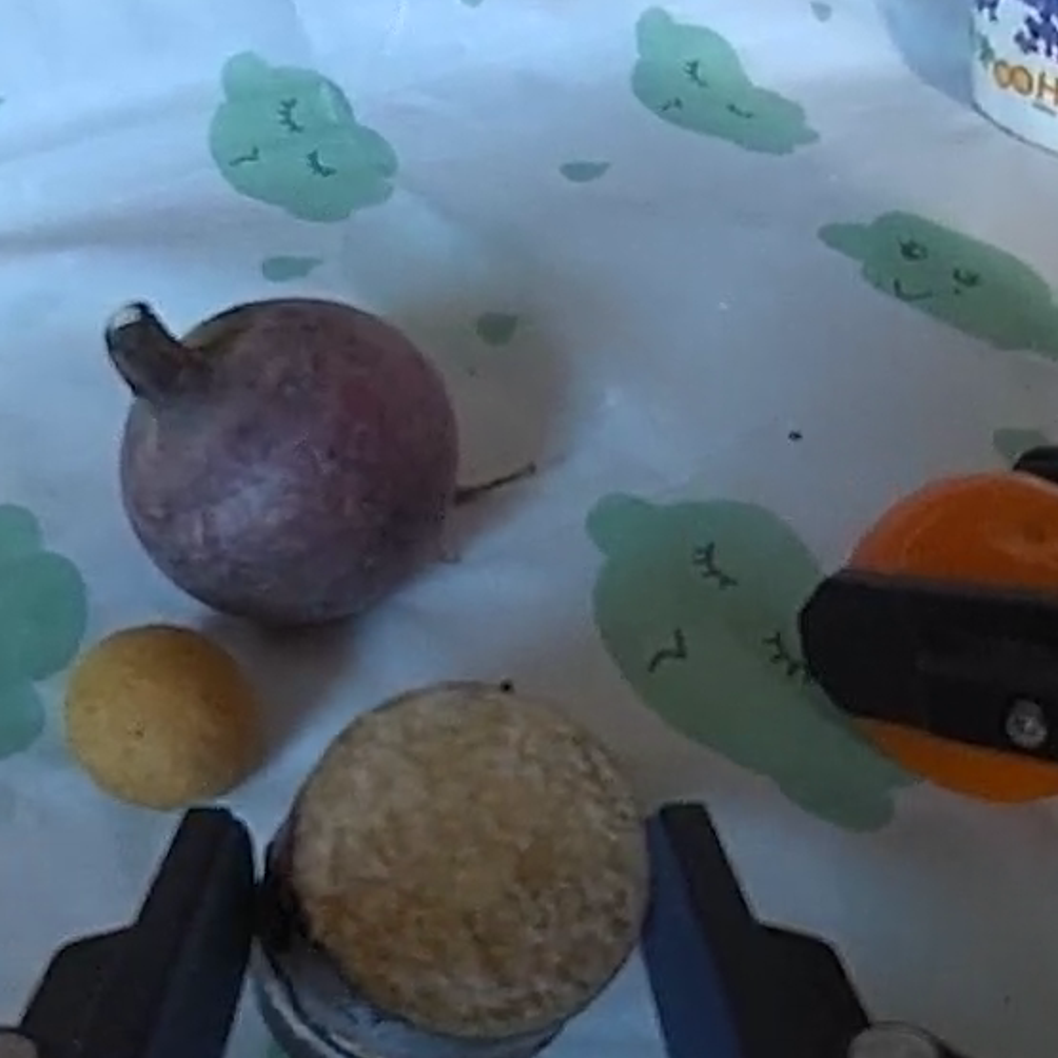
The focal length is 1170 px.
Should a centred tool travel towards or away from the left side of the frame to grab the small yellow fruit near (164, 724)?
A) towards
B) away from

A)

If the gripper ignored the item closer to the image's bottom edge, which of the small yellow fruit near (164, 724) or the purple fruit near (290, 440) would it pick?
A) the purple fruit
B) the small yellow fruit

A)

